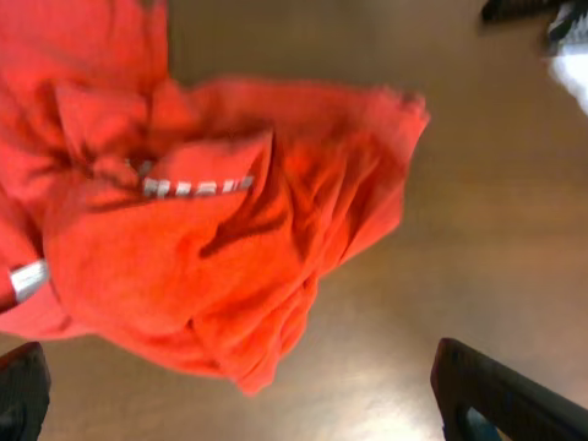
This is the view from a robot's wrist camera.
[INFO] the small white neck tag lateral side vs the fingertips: left
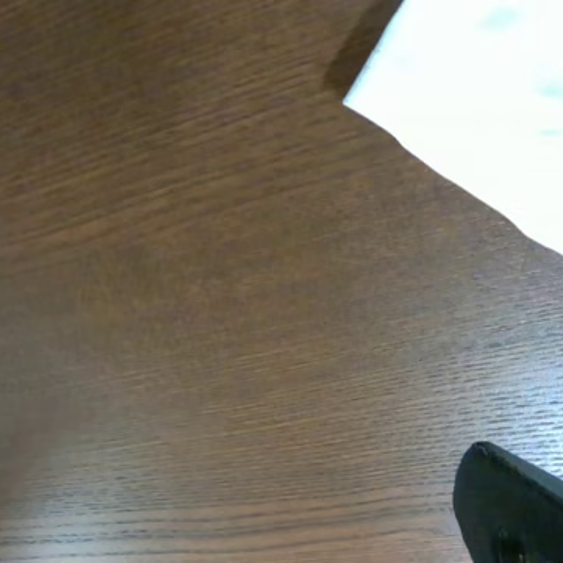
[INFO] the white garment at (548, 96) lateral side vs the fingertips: right
